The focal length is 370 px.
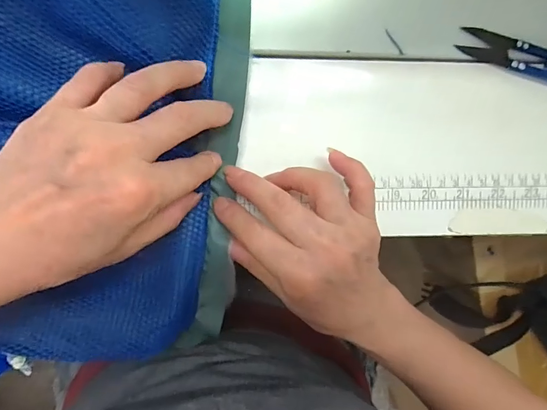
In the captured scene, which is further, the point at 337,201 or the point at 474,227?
the point at 474,227

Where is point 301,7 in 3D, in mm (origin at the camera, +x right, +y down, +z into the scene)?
(19, -131, 247)

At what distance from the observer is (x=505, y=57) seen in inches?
10.11

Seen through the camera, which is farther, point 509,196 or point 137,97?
point 509,196

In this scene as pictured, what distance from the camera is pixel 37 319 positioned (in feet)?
0.773

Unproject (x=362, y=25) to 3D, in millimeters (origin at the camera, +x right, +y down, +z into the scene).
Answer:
(60, -120, 249)

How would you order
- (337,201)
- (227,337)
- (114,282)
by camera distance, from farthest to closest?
(227,337) → (114,282) → (337,201)

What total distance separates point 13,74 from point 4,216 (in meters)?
0.099

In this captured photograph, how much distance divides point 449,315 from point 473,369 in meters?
0.314

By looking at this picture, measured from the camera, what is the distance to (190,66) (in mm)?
206

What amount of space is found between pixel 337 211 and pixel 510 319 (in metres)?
0.449

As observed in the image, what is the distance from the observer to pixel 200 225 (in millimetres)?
244

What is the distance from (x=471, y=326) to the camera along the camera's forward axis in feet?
1.772

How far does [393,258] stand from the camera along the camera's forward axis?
33.31 inches

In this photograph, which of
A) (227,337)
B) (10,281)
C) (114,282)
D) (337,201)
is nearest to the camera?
(10,281)

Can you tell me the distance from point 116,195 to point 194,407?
12.9 centimetres

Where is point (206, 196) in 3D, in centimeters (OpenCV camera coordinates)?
(-4.4, -0.5, 24.6)

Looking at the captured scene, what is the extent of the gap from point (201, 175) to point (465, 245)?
0.468 meters

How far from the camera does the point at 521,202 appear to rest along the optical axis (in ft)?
0.877

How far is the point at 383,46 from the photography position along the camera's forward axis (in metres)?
0.252

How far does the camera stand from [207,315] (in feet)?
0.861

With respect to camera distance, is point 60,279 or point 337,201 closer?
point 60,279

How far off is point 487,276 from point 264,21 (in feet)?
1.548
